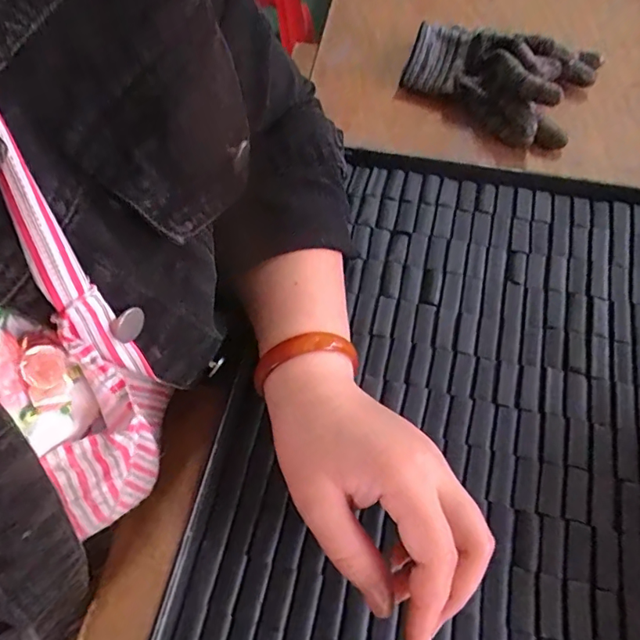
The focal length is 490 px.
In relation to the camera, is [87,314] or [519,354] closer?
[87,314]

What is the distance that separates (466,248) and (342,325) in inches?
6.01

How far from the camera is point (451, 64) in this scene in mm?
467

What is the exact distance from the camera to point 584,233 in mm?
389

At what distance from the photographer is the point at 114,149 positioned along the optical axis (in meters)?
0.196

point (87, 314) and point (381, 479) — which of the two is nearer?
point (87, 314)

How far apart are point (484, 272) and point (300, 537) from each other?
0.752ft

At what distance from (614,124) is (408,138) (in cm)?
18.8

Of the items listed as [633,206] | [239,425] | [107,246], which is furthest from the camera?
[633,206]

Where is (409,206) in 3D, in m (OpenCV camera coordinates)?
(0.074, -0.093, 0.402)

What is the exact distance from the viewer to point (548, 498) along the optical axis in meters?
0.300

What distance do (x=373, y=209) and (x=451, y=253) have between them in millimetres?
75

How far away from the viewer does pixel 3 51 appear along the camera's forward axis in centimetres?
15.7

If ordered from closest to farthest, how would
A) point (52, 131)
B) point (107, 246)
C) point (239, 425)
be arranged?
point (52, 131) < point (107, 246) < point (239, 425)

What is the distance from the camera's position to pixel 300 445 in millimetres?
243

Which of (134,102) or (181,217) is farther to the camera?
(181,217)

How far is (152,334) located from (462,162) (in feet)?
1.061

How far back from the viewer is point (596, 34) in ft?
1.776

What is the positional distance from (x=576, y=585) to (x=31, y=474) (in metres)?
0.290

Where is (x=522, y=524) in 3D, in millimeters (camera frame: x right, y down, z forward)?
(123, 125, 298)

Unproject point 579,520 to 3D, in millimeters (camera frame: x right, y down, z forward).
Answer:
(157, 121, 296)

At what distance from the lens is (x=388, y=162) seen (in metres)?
0.420

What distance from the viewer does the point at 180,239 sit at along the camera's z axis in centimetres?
21.1
